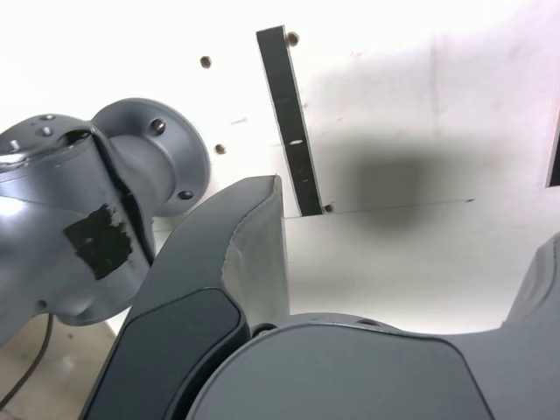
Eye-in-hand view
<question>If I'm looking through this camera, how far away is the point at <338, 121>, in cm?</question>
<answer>25.2 cm.</answer>
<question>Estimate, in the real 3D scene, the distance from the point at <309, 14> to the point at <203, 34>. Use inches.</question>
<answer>2.9 in.</answer>
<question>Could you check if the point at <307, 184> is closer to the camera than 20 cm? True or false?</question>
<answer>False.</answer>
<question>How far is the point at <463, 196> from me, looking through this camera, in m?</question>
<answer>0.268 m.</answer>
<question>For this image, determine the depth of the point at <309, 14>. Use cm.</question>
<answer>21.8 cm.</answer>
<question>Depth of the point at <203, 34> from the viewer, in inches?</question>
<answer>9.2 in.</answer>
